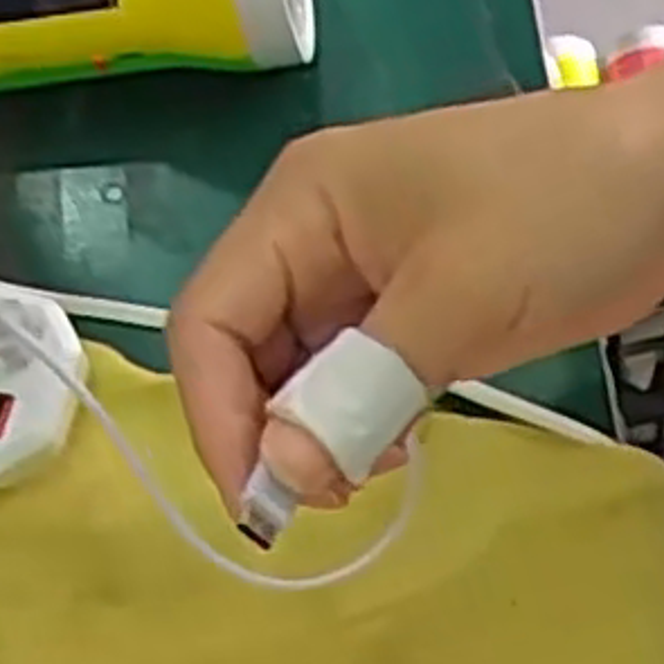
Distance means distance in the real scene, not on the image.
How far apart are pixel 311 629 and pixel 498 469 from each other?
64mm

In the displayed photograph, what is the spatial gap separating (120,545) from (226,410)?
0.357 feet

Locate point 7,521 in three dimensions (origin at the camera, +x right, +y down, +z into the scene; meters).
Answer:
(-0.086, 0.051, 0.380)

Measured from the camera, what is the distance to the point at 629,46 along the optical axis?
0.80 meters

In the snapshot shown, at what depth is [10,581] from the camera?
1.228 ft

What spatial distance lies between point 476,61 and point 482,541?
16.8 centimetres

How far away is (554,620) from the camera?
1.154ft

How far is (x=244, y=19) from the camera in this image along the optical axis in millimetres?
419

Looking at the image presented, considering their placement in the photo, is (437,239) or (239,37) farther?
(239,37)

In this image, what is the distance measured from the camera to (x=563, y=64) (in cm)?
80.8

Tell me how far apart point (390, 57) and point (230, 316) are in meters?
0.19

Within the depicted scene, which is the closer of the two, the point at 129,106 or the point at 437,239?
the point at 437,239

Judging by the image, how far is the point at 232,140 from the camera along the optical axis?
0.45 m

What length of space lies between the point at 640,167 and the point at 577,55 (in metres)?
0.55

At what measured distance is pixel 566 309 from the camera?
281 mm

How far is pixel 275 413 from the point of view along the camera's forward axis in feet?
0.89

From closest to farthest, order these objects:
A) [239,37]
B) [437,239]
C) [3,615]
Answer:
[437,239]
[3,615]
[239,37]

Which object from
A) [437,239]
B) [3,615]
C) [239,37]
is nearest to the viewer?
[437,239]

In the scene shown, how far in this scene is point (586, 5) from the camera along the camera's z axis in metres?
0.90

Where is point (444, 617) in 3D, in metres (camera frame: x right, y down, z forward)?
(0.029, 0.073, 0.355)

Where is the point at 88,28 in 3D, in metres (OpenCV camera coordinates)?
(-0.071, -0.089, 0.422)

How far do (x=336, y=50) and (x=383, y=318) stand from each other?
18.7cm

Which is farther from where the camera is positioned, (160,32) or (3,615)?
(160,32)
